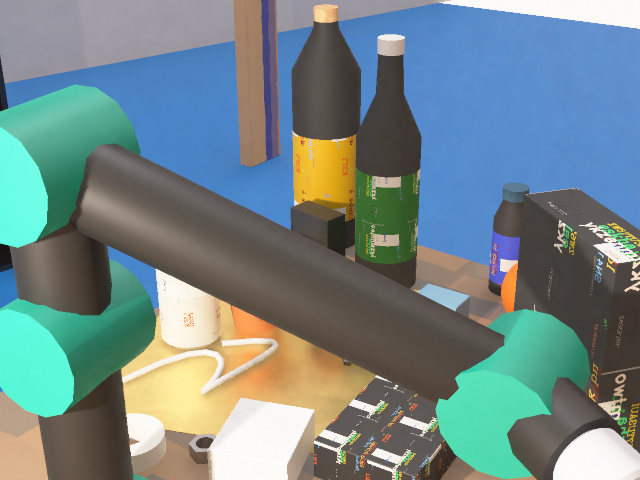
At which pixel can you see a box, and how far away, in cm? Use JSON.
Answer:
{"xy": [262, 442], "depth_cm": 80.5}

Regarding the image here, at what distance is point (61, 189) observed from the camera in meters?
0.564

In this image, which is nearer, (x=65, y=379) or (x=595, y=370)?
(x=65, y=379)

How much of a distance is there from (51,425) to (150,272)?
6.098 ft

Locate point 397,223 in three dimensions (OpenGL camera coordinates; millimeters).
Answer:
(90, 19, -1086)

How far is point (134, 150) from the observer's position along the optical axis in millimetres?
621

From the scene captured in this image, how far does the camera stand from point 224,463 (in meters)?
0.797

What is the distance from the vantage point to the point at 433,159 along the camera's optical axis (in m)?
3.278

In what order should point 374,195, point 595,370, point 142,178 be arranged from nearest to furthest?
point 142,178 < point 595,370 < point 374,195

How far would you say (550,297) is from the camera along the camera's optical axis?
84.2 cm

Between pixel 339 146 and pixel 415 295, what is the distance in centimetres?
57.3

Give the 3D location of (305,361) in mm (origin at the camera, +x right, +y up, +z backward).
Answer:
(-15, -129, -988)

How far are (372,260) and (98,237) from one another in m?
0.551

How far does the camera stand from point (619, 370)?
2.558 feet

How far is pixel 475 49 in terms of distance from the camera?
4.730 meters

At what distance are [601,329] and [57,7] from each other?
394.3 cm

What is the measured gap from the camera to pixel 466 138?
3.480 metres

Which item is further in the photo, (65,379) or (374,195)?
(374,195)
